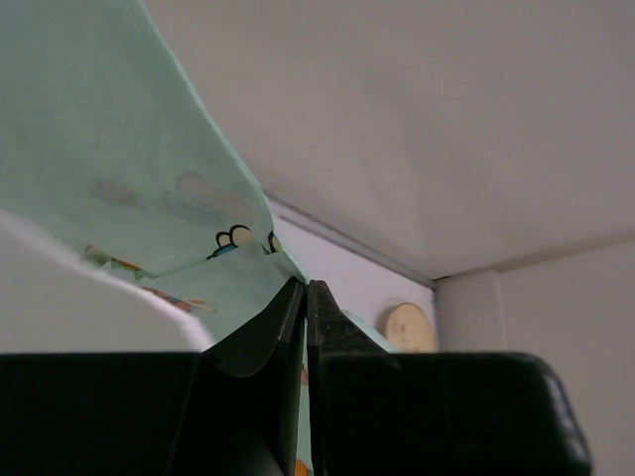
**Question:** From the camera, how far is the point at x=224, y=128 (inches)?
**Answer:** 19.9 in

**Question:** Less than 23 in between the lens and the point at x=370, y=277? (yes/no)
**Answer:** no

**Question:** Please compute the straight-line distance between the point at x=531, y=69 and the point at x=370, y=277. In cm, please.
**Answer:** 48.1 cm

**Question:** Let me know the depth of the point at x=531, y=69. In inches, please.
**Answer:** 15.9 in

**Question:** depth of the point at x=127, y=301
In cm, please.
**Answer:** 42.9 cm

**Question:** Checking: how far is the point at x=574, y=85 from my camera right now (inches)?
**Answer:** 16.6 in

